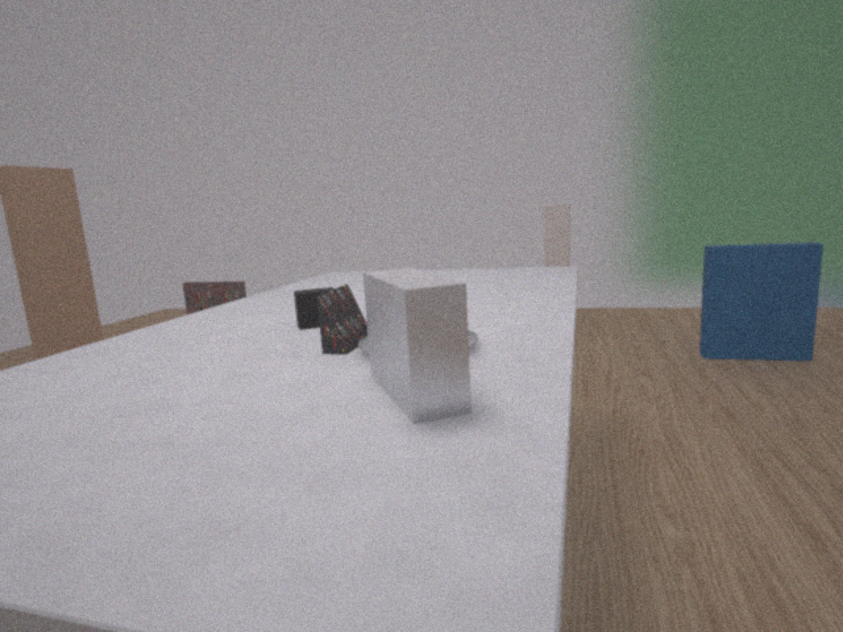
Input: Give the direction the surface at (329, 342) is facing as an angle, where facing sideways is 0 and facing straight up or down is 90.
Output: Roughly 0 deg
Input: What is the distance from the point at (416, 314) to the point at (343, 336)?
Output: Roughly 359 millimetres
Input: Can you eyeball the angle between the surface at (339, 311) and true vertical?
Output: Roughly 24 deg
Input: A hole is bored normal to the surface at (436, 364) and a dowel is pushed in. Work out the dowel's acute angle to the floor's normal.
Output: Roughly 90 deg
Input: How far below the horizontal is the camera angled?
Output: Roughly 12 deg
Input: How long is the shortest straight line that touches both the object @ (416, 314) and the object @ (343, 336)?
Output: Roughly 135 millimetres
